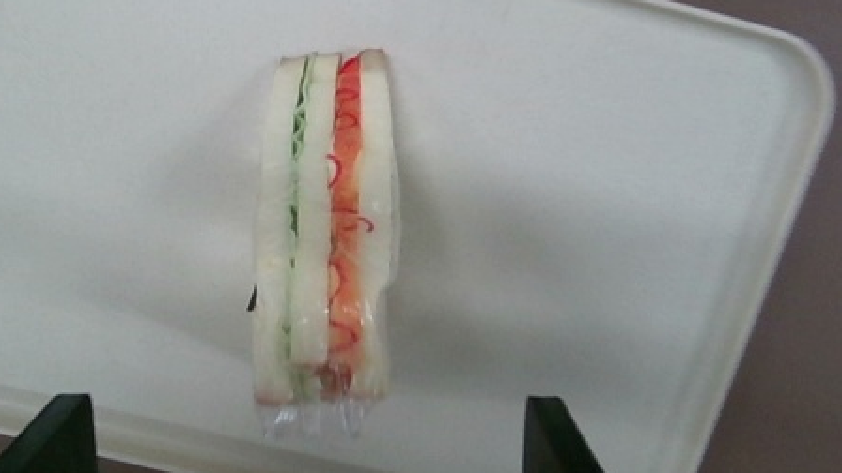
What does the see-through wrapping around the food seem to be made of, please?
The wrapping seems to be made of clear plastic.
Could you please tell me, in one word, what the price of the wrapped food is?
Unknown
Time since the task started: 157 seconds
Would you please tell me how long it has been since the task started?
It has been 157 seconds since the task started.
How far above or below the gripper's pointing line is the sandwich at x=329, y=229 in the wrist camera image? Report lengths in cm. Leave out the unit. Count down as positive.
-1.7
How should I move — left/right, up/down — so the gripper aims at the tray at x=104, y=89? Report lengths in cm. Leave out the unit. Positive means left and down.
10.3, -6.2
How far in front of the end effector tip, along its axis, is the tray at x=104, y=89? Report lengths in cm. Leave out the unit.
16.7
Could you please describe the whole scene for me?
A sandwich with green and red-orange fillings, in a clear wrapper, lies on a pale tray with a raised rim. The tray rests on a brownish surface, and two dark gripper fingers show at the bottom edge of the photo.
